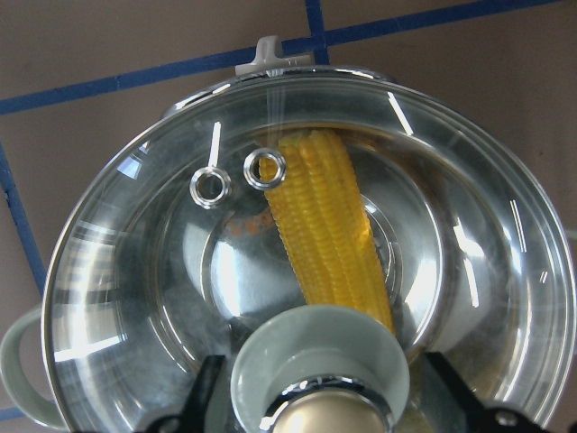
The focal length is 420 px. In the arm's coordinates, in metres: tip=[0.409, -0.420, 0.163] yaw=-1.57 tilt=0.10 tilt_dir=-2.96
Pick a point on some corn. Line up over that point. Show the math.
Corn: pixel (328, 234)
Going straight down, the gripper lands at: (322, 370)
Error right in the picture ≈ 0.010 m
Error up in the picture ≈ 0.037 m
Picture right, in the arm's axes = (cos(yaw), sin(yaw)) = (cos(-1.57), sin(-1.57)) = (0.001, -1.000)
Picture up, in the arm's axes = (-sin(yaw), cos(yaw)) = (1.000, 0.001)
Move = error right × picture right + error up × picture up = 0.010 × (0.001, -1.000) + 0.037 × (1.000, 0.001) = (0.037, -0.010) m
New position = tip + move = (0.409, -0.420) + (0.037, -0.010) = (0.446, -0.430) m
Distance to move = √(0.037² + (-0.010)²) = 0.038 m
Lined up before the move (within 0.02 m)? 0.038 ≥ 0.02, so no
